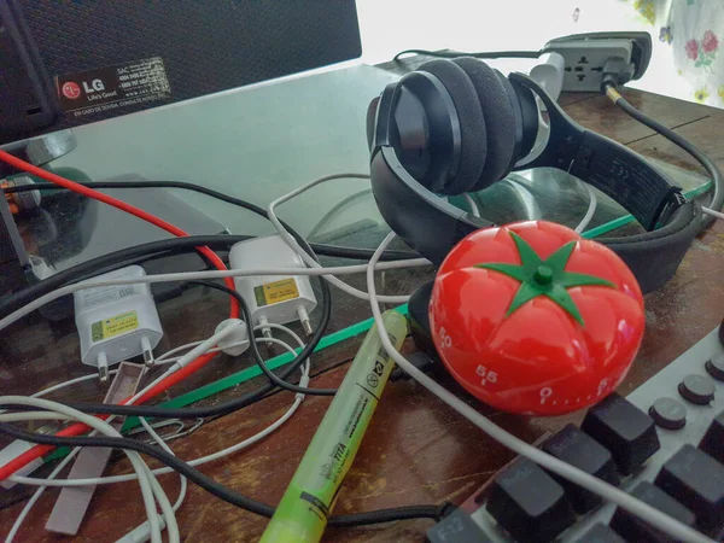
From the viewpoint of this photo, the black headphone is 38 cm away.
Measured from the camera, the tomato shaped kitchen timer at (536, 317) is 24 cm away.
Relative to the camera, the point at (327, 461) sits at a depth of 28 cm.
Seen from the camera, the headphone ear cushion at (466, 124) lies at a depth of 36 cm.
Measured point to point, the black headphone at (495, 144) and the headphone ear cushion at (466, 124) are 2 cm apart.
The point at (558, 155) sits 42 cm from the camera.
